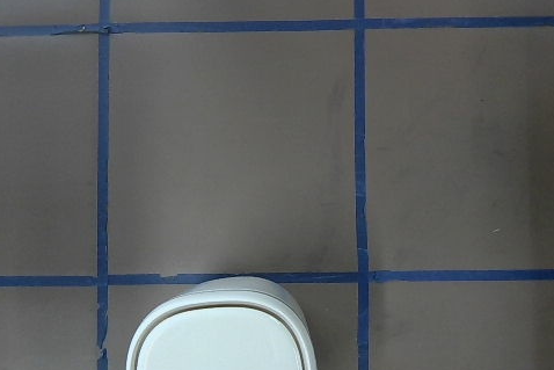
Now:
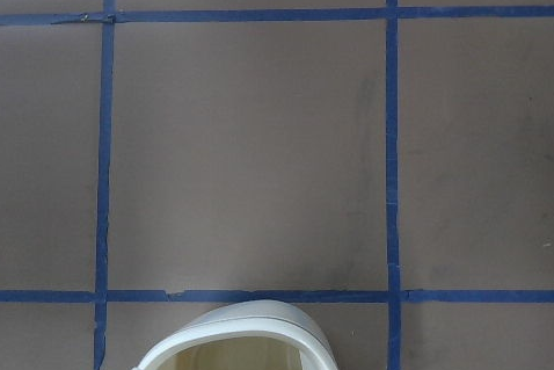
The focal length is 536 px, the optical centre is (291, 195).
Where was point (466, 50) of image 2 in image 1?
[426, 57]
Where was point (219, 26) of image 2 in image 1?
[205, 36]
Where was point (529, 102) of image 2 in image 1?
[481, 104]
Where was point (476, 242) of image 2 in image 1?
[435, 229]
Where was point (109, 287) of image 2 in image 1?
[109, 271]
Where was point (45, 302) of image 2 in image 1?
[52, 286]
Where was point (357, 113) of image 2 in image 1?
[329, 114]
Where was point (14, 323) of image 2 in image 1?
[24, 304]
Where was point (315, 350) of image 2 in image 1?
[292, 321]
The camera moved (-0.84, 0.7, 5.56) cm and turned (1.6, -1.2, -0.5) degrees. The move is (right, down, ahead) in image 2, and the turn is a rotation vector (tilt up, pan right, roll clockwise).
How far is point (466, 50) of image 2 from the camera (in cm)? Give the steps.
Same point in image 1: (426, 57)
Lens distortion: small
With the camera's turn undone = (426, 57) rotated by (-1.6, 1.2, 0.5) degrees = (438, 73)
Shift in x = 438 - 466 = -28 px
Pixels from centre = 438 - 291 = 147 px
Depth = (focal length * move right - pixels from centre * move ahead) / shift = (536 * (-0.84) - 147 * 5.56) / (-28) = (-450.24 - 817.32) / (-28) = -1267.56 / (-28) = 45.3 cm
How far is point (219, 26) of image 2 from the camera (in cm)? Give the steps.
Same point in image 1: (205, 36)
Lens distortion: small
With the camera's turn undone = (205, 36) rotated by (-1.6, 1.2, 0.5) degrees = (218, 52)
Shift in y = 52 - 26 = 26 px
Pixels from centre = 52 - 195 = -143 px
Depth = (focal length * move down - pixels from centre * move ahead) / shift = (536 * 0.7 - (-143) * 5.56) / 26 = (375.2 - (-795.08)) / 26 = 1170.28 / 26 = 45.0 cm
